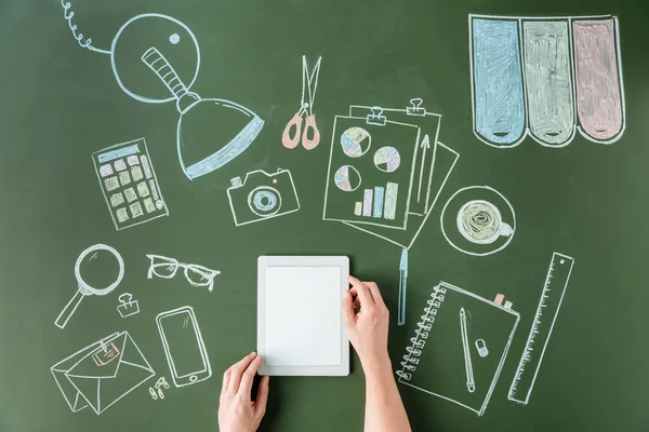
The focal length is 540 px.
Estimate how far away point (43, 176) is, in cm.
110.9
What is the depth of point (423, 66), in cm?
113.4
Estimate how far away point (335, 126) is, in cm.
112.2
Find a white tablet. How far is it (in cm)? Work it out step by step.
Position in the image: (302, 315)
Opposite edges: (300, 256), (305, 375)
Size in pixels = √((305 − 300)² + (375 − 256)²) = 119 px
Physical size ≈ 24.0 cm
Depth = focal length × physical size ÷ size in pixels = 540 × 24.0 ÷ 119 = 108.9 cm
